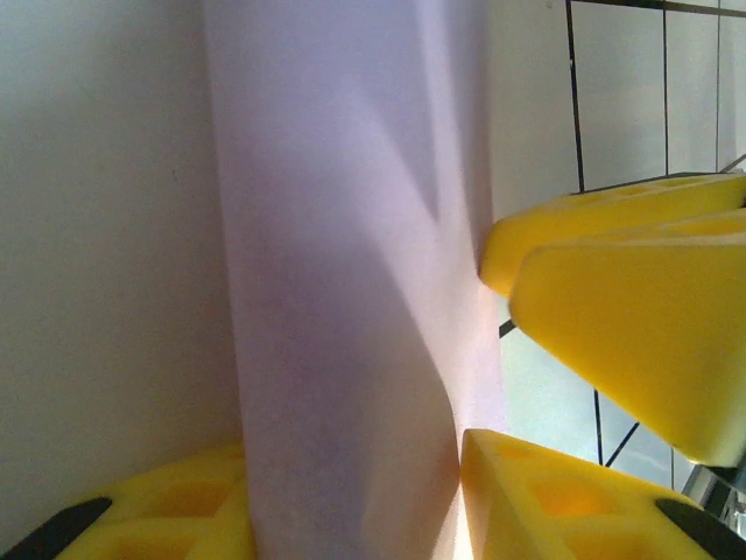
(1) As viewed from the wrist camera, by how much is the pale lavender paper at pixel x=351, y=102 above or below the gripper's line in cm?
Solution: Looks like 6.4 centimetres up.
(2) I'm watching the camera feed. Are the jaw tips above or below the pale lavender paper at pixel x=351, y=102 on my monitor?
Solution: The jaw tips appear below the pale lavender paper at pixel x=351, y=102 in the picture.
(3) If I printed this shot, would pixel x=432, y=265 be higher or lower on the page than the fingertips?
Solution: Pixel x=432, y=265 is higher in the shot.
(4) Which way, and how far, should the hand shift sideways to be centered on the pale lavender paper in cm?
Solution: Approximately 0.5 centimetres left.
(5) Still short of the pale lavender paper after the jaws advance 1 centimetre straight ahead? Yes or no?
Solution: Yes
